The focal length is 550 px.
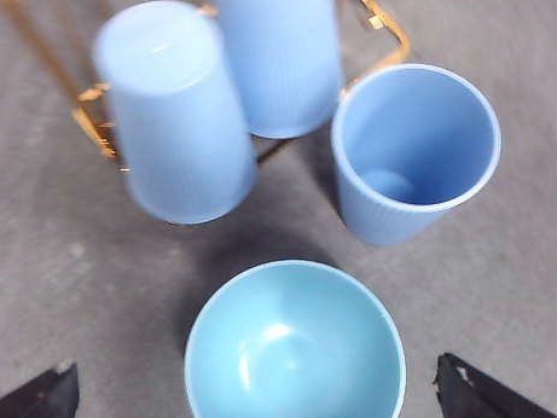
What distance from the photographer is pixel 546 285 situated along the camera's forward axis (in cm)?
37.0

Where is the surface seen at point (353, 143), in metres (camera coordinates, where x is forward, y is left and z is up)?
(0.346, -0.046, 0.041)

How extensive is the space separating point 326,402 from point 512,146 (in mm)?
227

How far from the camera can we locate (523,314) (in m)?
0.363

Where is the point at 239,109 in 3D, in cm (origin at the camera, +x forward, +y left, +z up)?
(31.1, 2.2, 5.6)

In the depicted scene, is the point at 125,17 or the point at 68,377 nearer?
the point at 68,377

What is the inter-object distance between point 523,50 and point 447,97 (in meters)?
0.164

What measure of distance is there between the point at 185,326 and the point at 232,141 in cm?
13.4

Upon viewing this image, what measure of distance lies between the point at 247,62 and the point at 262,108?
3.5cm

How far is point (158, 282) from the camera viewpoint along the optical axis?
37.4 cm

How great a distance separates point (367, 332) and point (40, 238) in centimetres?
23.8

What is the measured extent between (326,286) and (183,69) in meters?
0.150

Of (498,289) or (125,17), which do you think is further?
(498,289)

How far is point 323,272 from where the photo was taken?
318 mm

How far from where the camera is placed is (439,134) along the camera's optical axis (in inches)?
13.20

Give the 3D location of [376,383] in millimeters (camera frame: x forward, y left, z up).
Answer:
(313, -56, -101)

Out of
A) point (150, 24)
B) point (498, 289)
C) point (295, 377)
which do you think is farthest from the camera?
point (498, 289)

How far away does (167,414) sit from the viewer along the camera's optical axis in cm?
34.3

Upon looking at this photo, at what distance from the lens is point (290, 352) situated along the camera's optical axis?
1.141 feet

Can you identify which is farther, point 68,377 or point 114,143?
point 114,143

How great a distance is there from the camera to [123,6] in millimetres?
460

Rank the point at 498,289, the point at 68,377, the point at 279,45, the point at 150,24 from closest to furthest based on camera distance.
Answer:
the point at 68,377, the point at 150,24, the point at 279,45, the point at 498,289

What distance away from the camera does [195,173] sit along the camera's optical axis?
30.1 centimetres
